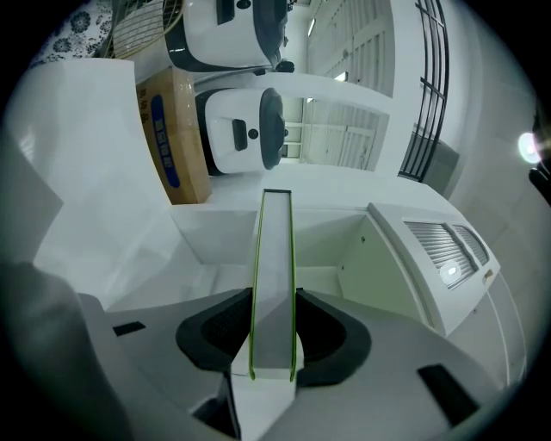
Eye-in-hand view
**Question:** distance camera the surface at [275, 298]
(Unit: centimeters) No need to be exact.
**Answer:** 9

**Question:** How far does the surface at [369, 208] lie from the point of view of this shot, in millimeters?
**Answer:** 283

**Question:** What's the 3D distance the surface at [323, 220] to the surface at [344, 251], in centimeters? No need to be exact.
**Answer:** 15

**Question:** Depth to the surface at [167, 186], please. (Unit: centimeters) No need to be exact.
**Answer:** 46

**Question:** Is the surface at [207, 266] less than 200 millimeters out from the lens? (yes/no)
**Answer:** no

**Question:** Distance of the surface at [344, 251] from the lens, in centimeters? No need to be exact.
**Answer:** 36

